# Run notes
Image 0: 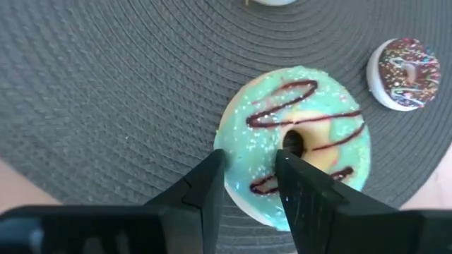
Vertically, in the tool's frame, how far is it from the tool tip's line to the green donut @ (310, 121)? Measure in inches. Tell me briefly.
Around 0.8 inches up, I think.
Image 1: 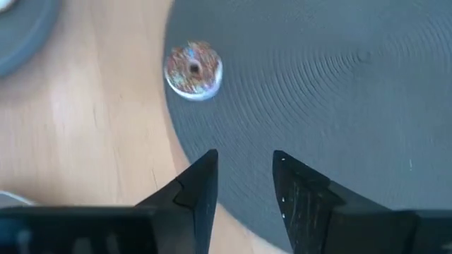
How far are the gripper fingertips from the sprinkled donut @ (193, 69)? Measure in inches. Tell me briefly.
About 4.6 inches from the sprinkled donut @ (193, 69).
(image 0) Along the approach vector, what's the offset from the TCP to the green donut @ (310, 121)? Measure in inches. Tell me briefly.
0.3 inches forward.
